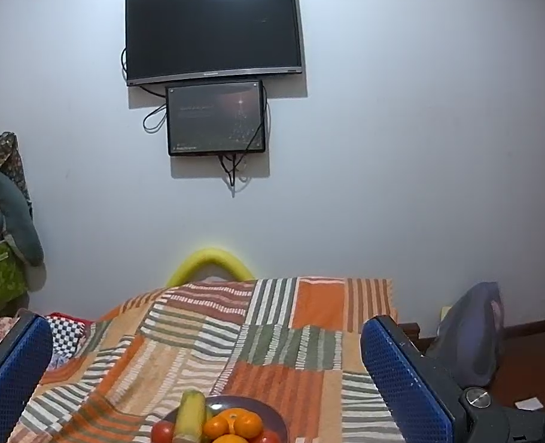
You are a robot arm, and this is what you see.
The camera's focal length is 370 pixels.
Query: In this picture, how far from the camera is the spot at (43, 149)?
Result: 4.9 ft
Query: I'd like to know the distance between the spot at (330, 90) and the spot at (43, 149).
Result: 4.4 ft
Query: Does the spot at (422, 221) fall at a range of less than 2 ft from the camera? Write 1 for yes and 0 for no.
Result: 0
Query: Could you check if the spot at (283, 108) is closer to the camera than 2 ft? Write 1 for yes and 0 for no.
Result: 0
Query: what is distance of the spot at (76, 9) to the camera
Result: 4.5 ft
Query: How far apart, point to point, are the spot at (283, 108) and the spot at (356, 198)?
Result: 1.6 ft
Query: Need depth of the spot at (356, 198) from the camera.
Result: 5.1 ft
